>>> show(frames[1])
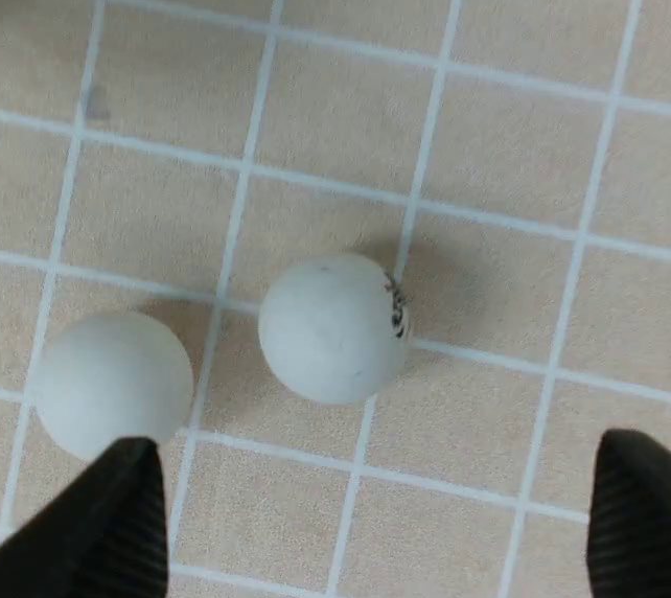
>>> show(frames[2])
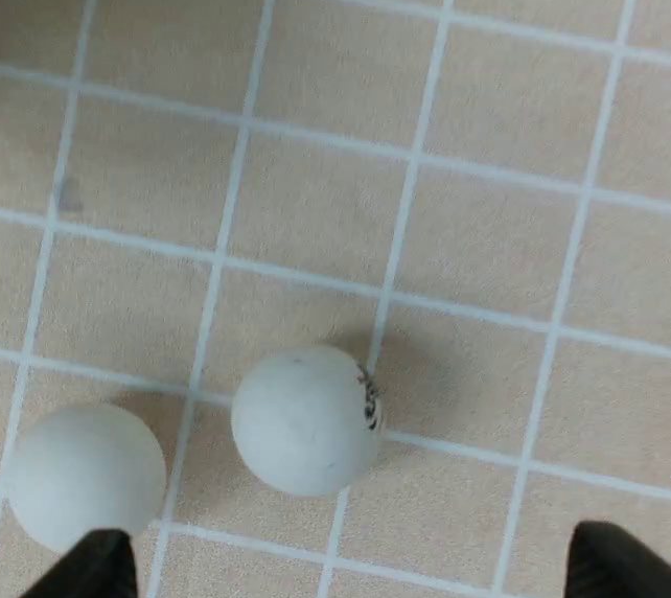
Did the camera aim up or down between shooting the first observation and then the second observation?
Up.

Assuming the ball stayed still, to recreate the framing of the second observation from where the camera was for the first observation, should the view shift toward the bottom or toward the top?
Toward the top.

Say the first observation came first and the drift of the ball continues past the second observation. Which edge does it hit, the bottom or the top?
The bottom.

